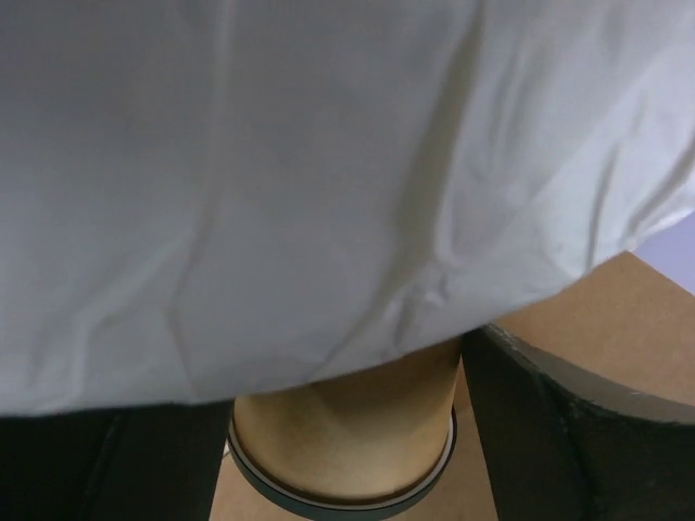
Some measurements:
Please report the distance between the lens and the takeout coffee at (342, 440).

12.7 centimetres

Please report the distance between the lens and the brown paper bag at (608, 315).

17.2 centimetres

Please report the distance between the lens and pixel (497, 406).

11.0 centimetres

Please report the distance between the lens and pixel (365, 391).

11.8 centimetres

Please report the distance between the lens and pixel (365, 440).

12.7 centimetres

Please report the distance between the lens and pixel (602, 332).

17.0 centimetres

